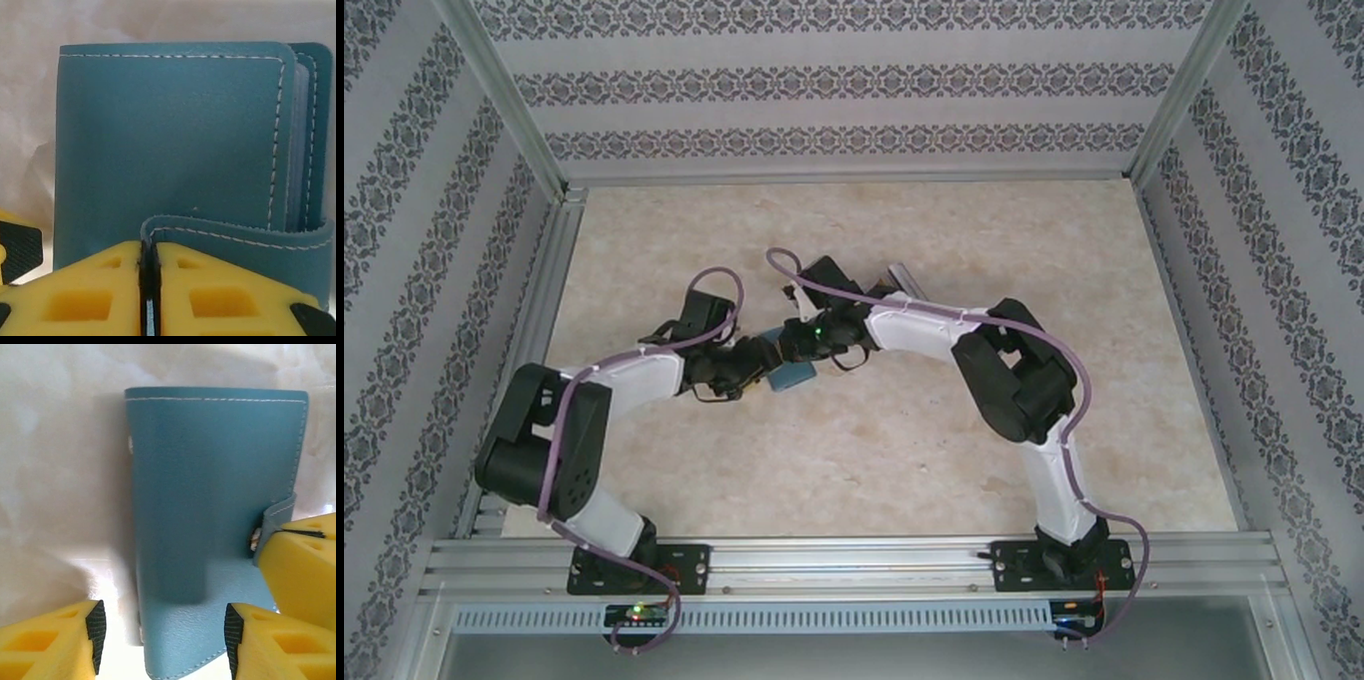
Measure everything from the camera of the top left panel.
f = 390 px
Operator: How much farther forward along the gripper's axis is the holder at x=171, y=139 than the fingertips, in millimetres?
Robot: 15 millimetres.
